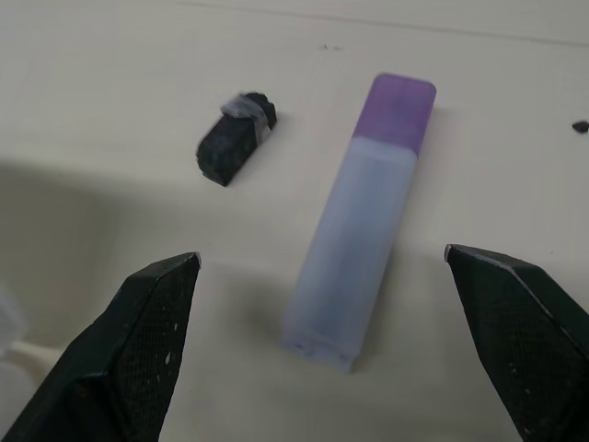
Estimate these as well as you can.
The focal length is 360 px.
1. depth from camera for the tiny black stub
Measure in cm. Return JSON.
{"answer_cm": 14.4}
2. Give a pixel on a purple cap, and its distance along the optical axis in cm. Return JSON.
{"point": [396, 112], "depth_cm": 14.1}
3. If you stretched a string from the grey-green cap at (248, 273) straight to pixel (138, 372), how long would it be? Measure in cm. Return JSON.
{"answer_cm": null}
